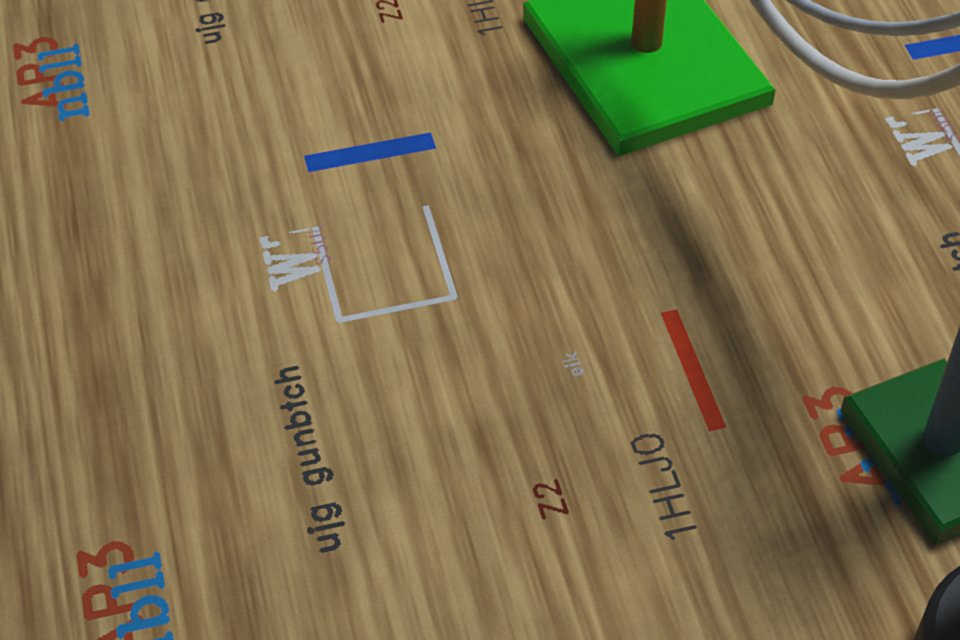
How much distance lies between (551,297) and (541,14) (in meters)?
0.185

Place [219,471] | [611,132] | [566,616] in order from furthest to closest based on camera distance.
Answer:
[611,132], [219,471], [566,616]

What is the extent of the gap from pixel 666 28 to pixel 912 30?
0.269 metres

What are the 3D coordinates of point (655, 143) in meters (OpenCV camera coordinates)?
(0.090, -0.090, 0.889)

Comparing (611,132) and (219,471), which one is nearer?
(219,471)

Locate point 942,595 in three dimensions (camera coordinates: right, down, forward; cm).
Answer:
(18.3, 10.9, 68.8)

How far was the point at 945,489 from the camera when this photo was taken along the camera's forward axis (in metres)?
0.742

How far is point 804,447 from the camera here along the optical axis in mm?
774

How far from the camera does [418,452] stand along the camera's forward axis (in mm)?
774

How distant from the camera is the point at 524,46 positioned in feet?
3.080

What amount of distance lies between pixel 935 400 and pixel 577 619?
17.9 centimetres

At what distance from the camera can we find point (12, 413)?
78.8 cm

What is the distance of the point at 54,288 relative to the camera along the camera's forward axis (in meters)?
0.834

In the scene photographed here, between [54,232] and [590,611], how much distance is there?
1.092ft

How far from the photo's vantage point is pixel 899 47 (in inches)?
36.87

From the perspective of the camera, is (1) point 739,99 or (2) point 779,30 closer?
(2) point 779,30

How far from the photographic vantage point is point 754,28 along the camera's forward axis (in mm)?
947

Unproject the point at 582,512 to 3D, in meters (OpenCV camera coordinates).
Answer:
(0.045, 0.084, 0.754)

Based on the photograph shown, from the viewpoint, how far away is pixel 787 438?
0.777m

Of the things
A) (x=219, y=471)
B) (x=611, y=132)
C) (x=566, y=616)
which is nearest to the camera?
(x=566, y=616)

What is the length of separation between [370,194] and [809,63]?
236 millimetres

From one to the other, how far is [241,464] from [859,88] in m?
0.312

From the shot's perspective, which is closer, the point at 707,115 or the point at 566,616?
the point at 566,616
